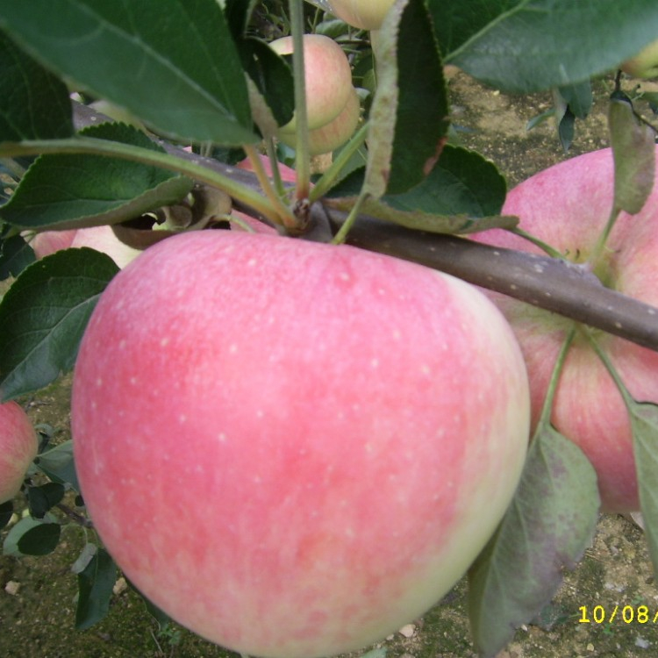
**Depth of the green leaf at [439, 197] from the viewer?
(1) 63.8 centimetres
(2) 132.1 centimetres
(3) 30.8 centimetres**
(3) 30.8 centimetres

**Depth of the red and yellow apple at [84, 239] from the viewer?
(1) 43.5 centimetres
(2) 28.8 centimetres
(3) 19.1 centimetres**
(1) 43.5 centimetres

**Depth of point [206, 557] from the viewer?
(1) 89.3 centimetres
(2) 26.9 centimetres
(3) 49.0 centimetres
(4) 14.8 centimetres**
(2) 26.9 centimetres

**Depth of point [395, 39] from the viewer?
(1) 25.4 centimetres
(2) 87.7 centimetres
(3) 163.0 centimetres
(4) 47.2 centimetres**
(1) 25.4 centimetres

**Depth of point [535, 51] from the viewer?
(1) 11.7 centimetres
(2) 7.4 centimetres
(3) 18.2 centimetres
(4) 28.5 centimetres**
(4) 28.5 centimetres

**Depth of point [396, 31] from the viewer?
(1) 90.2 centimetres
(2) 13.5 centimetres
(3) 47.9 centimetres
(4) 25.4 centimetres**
(4) 25.4 centimetres

